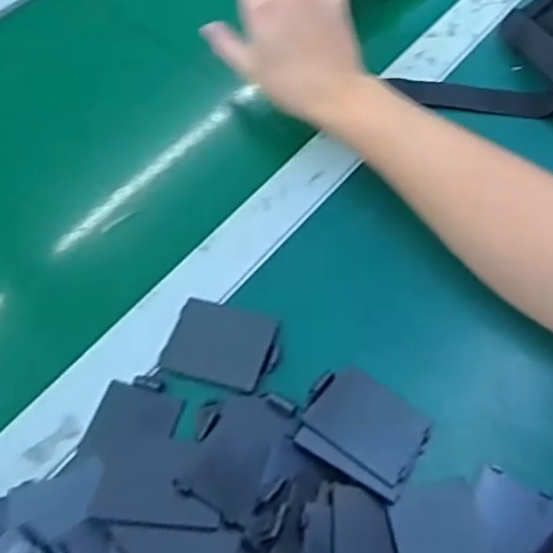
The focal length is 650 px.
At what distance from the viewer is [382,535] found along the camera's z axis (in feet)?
1.123

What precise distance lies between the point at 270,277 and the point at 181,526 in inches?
5.71

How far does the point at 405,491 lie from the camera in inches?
14.01

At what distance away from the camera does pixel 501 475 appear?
0.361 m

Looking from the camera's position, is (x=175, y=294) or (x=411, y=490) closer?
(x=411, y=490)

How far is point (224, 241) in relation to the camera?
446 millimetres

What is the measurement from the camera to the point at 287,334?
0.408m

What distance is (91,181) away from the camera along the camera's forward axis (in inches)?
33.07

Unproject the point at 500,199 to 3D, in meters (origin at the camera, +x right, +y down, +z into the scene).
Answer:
(0.131, -0.044, 0.364)

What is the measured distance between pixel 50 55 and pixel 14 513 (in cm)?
48.3

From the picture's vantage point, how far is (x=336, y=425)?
14.72 inches

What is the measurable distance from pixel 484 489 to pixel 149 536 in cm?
16.8

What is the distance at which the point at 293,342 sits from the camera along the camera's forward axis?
40.5cm

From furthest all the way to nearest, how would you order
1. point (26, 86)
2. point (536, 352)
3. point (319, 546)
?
point (26, 86) > point (536, 352) > point (319, 546)

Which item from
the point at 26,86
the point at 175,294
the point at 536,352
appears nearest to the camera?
the point at 536,352

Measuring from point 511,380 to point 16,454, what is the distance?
0.912 ft

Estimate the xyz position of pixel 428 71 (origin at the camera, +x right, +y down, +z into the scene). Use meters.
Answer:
(0.121, -0.164, 0.493)

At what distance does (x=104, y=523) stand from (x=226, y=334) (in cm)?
11.4

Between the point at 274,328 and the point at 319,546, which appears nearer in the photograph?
the point at 319,546

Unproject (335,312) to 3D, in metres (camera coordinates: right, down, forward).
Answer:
(0.038, 0.020, 0.409)

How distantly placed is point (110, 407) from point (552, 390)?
9.92 inches

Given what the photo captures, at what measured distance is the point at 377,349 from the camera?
15.81 inches
